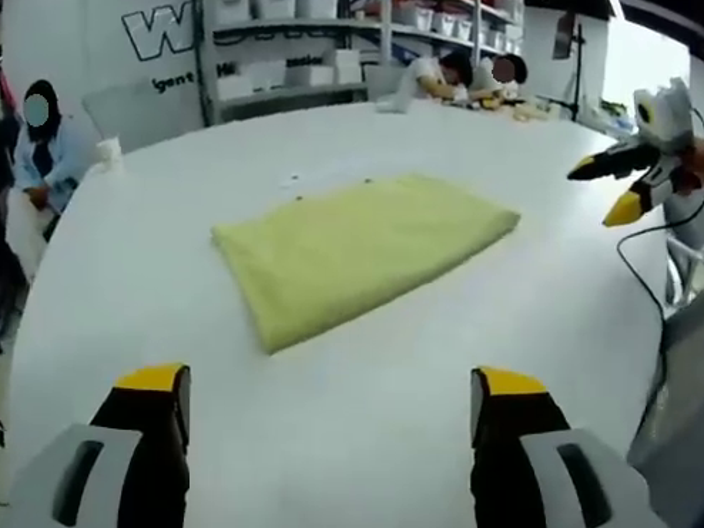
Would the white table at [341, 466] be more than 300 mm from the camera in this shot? no
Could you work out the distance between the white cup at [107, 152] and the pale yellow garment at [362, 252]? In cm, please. 75.1 cm or so.
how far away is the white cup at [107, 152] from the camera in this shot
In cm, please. It's 56.9 cm away.
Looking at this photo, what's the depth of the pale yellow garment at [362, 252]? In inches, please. The depth is 13.0 in.
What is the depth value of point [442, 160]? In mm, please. Close to 587 mm.
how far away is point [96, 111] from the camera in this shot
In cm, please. It's roughly 65.4 cm from the lens.
